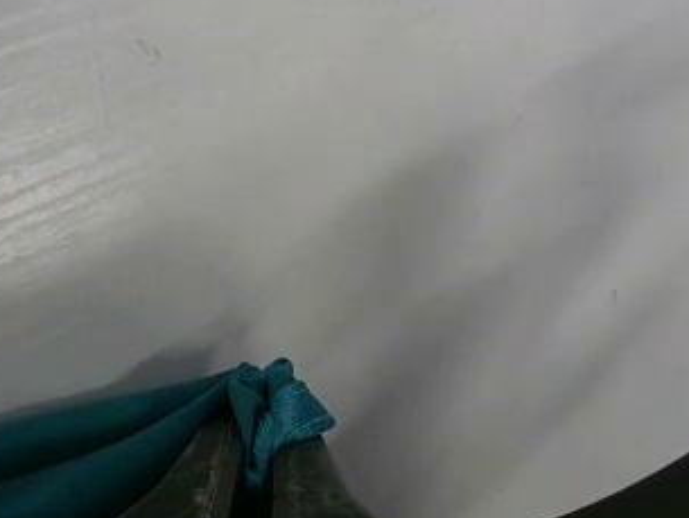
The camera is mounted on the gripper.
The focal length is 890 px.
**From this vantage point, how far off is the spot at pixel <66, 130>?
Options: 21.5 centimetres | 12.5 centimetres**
12.5 centimetres

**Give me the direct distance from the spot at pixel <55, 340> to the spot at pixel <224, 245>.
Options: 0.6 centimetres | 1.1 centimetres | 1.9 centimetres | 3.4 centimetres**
3.4 centimetres

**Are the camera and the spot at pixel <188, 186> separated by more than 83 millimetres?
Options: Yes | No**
Yes

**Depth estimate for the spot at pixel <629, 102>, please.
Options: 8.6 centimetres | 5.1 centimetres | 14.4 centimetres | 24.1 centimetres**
24.1 centimetres

